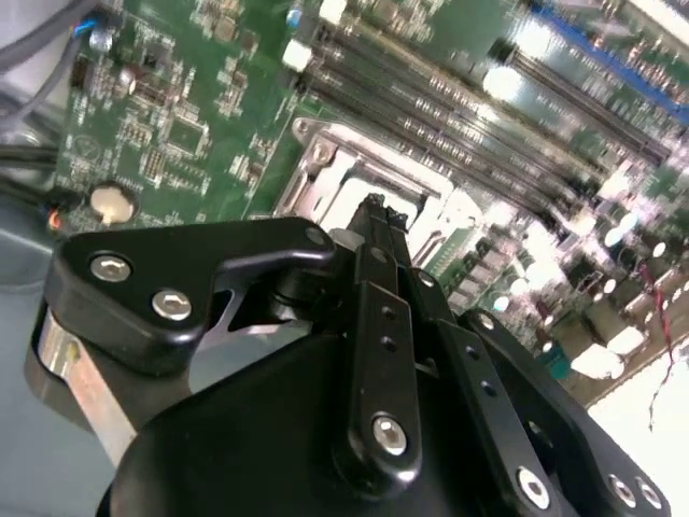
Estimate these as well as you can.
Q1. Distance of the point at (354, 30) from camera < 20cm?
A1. Yep

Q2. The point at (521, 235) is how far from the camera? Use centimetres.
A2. 22.1

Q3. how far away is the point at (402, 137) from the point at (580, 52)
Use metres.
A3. 0.078

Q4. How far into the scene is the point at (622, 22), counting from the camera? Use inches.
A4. 4.5

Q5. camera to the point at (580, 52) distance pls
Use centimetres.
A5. 17.1

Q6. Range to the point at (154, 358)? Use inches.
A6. 2.7

